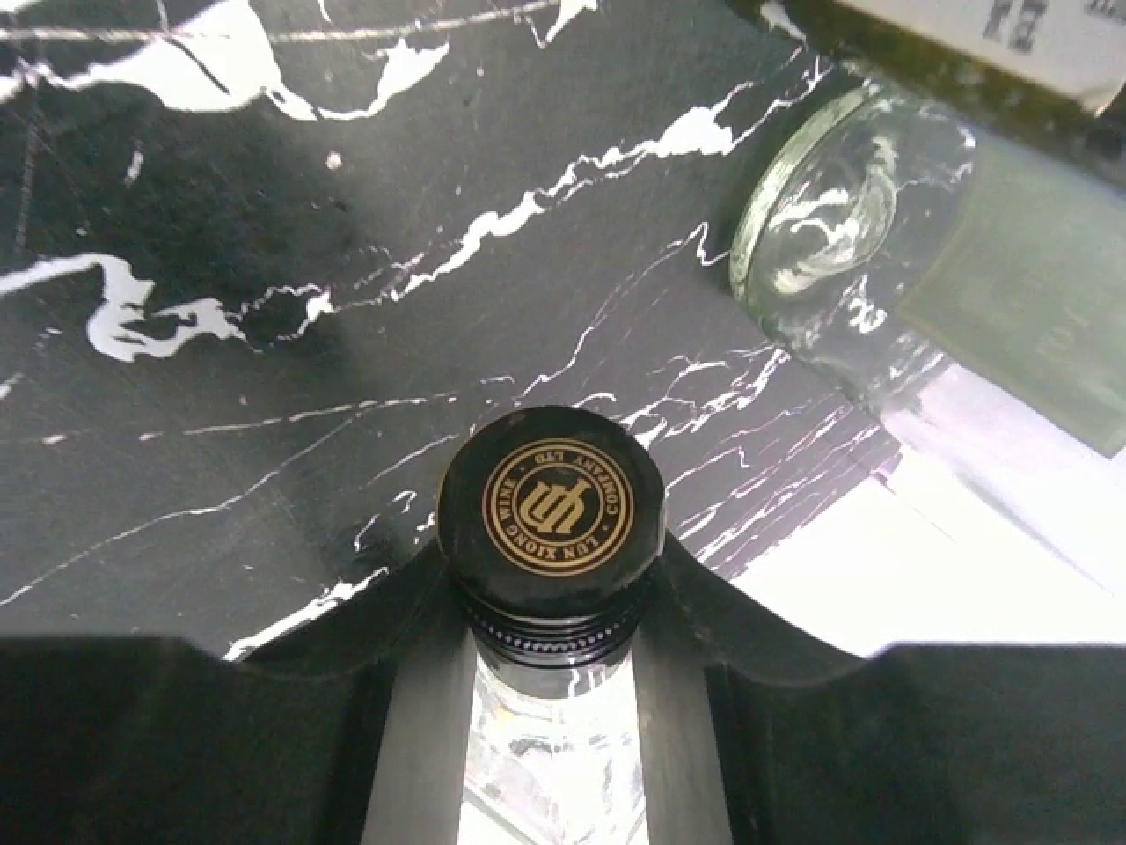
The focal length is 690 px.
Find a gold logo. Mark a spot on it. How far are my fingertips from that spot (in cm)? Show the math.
Where the fingertips would meet: pixel (557, 521), depth ~ 14.9 cm
Gold logo: pixel (556, 506), depth ~ 11.0 cm
Forward = object depth - fingertip depth = 11.0 - 14.9 = -3.9 cm
Right of the fingertips ~ 0.0 cm
Down from the fingertips ~ -0.8 cm
Total distance = sqrt(forward**2 + right**2 + down**2) = sqrt((-3.9)**2 + 0.0**2 + (-0.8)**2) = 4.0 cm
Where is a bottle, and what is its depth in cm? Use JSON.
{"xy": [1033, 69], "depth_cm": 8.5}
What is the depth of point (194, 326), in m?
0.117
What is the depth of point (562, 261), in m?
0.165
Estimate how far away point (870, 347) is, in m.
0.186
